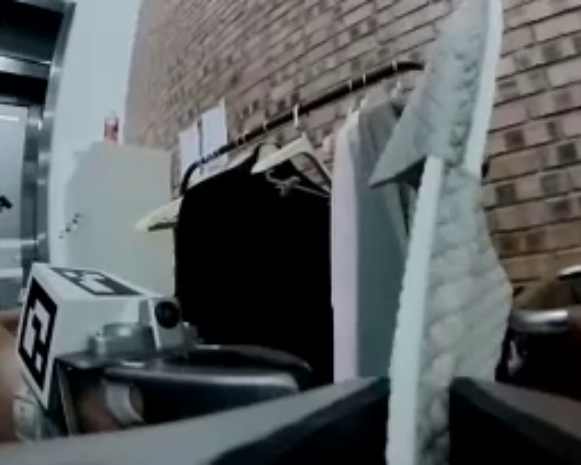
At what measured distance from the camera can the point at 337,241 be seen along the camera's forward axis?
1.552 feet

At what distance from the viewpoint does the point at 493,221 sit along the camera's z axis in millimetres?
687

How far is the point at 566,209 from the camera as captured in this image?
0.560 metres

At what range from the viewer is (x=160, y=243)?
1.825 meters

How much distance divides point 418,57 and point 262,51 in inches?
29.29

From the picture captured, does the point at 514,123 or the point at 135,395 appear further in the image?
the point at 514,123

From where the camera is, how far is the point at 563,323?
24.8 cm

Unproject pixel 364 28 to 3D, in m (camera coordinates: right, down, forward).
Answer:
(0.191, -0.639, 0.964)

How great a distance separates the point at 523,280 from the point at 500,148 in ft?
1.037

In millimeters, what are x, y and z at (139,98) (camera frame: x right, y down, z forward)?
(-1088, -891, 2400)

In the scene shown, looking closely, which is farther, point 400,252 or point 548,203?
point 548,203

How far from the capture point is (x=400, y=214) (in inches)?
15.59

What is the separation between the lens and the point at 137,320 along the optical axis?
22.4cm

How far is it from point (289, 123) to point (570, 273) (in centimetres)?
76.6

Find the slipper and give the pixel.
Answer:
(443, 293)

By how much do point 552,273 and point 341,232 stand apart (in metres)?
0.504

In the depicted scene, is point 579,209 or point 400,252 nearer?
point 400,252

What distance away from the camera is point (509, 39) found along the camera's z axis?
63.1cm
